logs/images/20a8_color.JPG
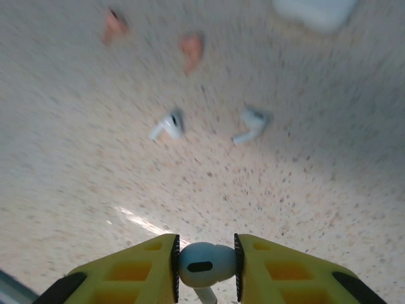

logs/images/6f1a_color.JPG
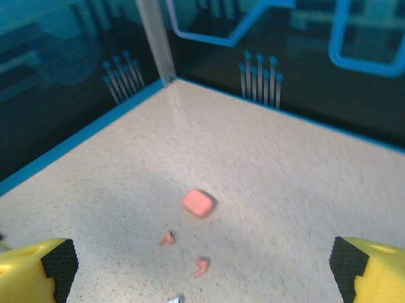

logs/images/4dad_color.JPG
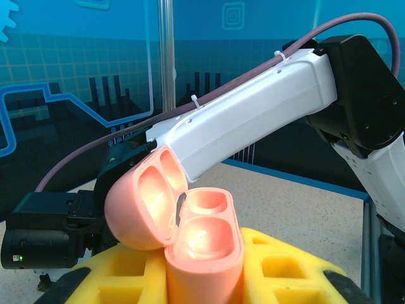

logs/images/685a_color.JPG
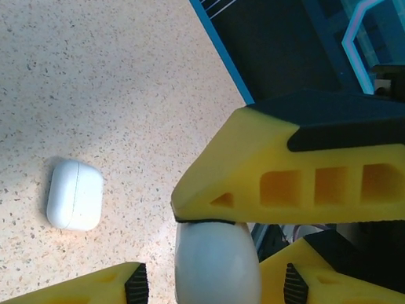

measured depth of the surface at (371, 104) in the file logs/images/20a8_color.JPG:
0.186 m
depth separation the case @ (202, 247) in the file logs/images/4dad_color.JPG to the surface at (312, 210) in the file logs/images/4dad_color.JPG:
0.542 m
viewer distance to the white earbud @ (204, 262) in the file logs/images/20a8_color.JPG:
0.085 m
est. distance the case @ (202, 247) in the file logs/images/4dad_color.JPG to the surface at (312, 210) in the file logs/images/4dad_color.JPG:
0.620 m
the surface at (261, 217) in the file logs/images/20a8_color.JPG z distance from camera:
0.204 m
